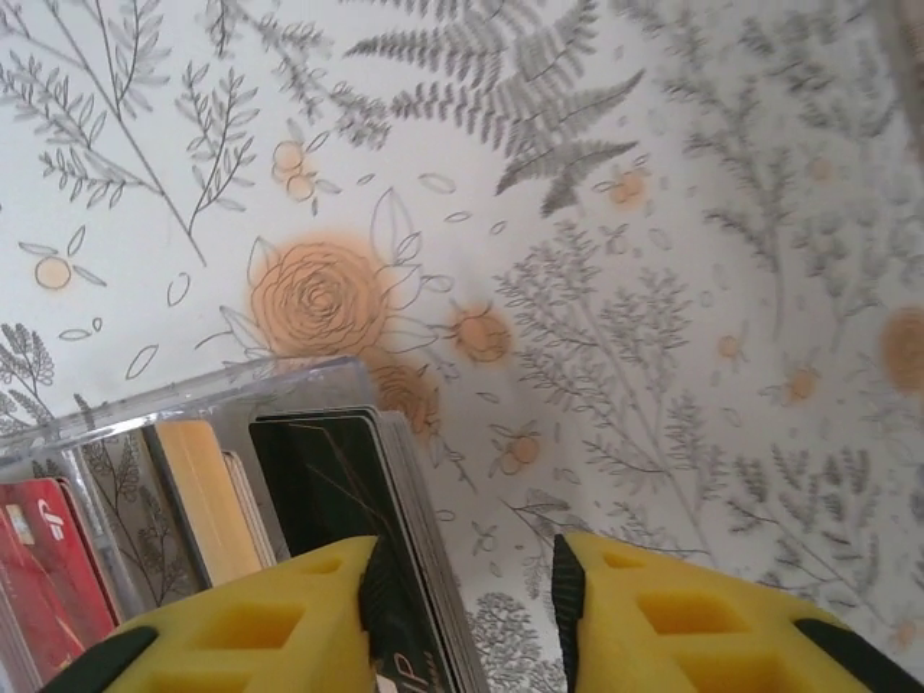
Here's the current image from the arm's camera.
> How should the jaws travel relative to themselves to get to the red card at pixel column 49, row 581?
Left 9.8 centimetres, down 3.3 centimetres, forward 2.6 centimetres
